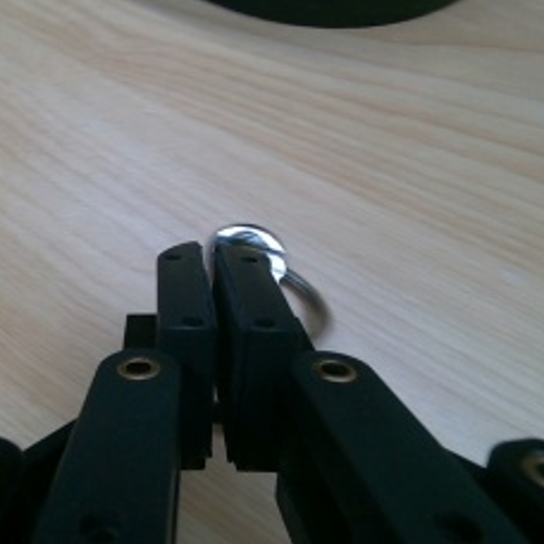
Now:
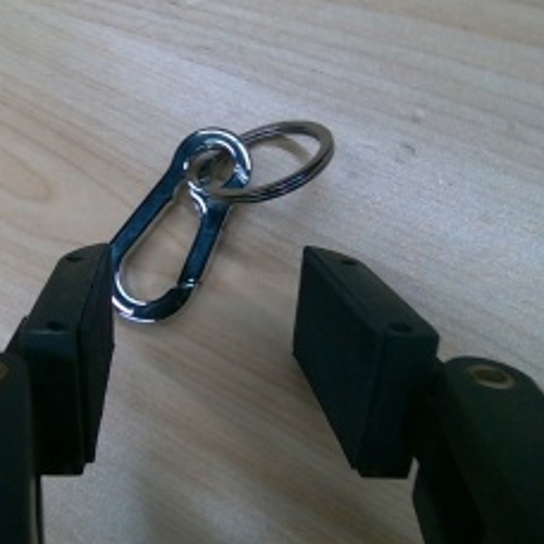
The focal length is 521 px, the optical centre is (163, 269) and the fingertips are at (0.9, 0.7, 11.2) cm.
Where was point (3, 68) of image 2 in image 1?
[119, 148]
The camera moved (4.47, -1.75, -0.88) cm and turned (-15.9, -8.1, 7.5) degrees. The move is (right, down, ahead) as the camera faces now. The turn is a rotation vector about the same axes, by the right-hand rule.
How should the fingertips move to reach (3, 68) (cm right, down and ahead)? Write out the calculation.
Same point in image 1: (119, 148)
Lens distortion: small
Without the rotation = (119, 148) rotated by (15.9, 8.1, -7.5) degrees = (165, -15)
Parallax in x = 165 - 3 = 162 px
Pixels from centre = 165 - 163 = 2 px
Depth = (focal length · move right - pixels from centre · move ahead) / parallax = (521 · 4.47 - 2 · (-0.88)) / 162 = (2328.87 - (-1.76)) / 162 = 2330.63 / 162 = 14.4 cm
Right of the camera = (x - centre x) · depth / focal length = (3 - 163) · 14.4 / 521 = -4.4 cm
Down from the camera = (y - centre y) · depth / focal length = (68 - 269) · 14.4 / 521 = -5.6 cm
From the fingertips = (right, down, depth) - fingertips = (-4.4, -5.6, 14.4) - (0.9, 0.7, 11.2) = (-5.3, -6.3, 3.2) cm
Is that point where the fingertips would close? no
